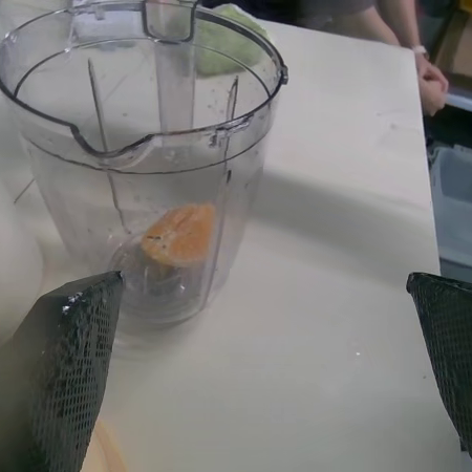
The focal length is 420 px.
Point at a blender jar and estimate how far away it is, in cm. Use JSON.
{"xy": [121, 110], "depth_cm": 25.2}
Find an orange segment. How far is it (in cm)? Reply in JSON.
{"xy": [177, 241], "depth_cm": 21.1}
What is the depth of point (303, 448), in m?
0.248
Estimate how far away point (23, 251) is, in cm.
26.7
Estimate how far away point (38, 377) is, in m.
0.057
